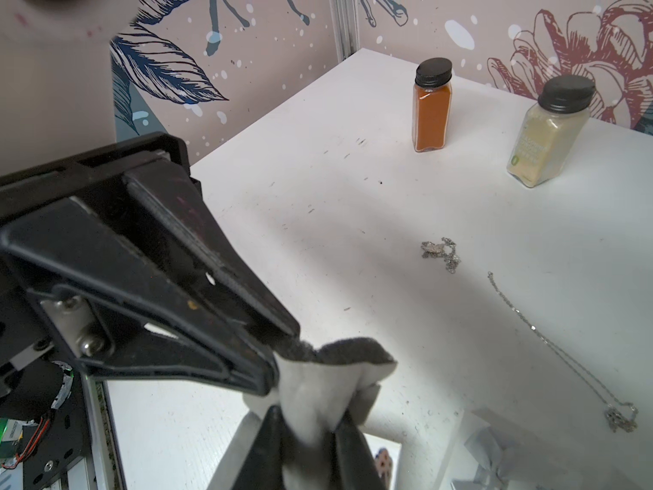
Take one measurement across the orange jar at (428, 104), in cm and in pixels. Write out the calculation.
Real size ~ 4.6 cm
Edge pixels: (413, 104), (450, 105)
Apparent size = sqrt((450 - 413)**2 + (105 - 104)**2) = 37 px
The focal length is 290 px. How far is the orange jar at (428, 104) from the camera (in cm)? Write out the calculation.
Distance from the camera = focal length * real size / apparent size = 290 * 4.6 / 37 = 36.1 cm
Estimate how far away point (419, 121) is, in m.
0.40
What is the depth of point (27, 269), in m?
0.08
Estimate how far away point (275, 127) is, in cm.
57.7
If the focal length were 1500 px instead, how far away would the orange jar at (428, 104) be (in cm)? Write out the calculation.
Distance from the camera = focal length * real size / apparent size = 1500 * 4.6 / 37 = 186.5 cm
